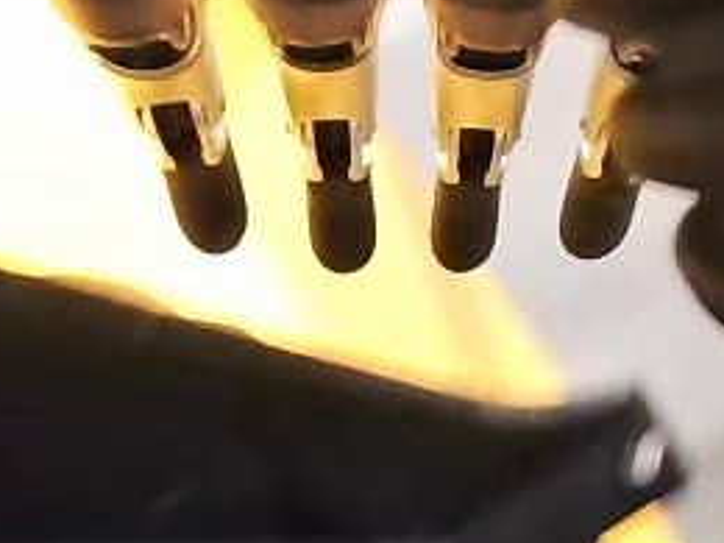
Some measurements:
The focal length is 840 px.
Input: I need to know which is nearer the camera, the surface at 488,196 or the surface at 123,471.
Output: The surface at 123,471.
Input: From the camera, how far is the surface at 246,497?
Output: 5.0 inches.
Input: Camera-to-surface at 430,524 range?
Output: 6.0 inches.
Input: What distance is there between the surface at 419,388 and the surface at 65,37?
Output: 5.2 inches.
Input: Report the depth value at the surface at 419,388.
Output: 5.3 inches.
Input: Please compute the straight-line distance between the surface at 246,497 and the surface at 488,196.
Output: 2.5 inches.
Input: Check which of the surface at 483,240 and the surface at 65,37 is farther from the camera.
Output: The surface at 65,37.
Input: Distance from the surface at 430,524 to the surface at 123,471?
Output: 2.4 inches.
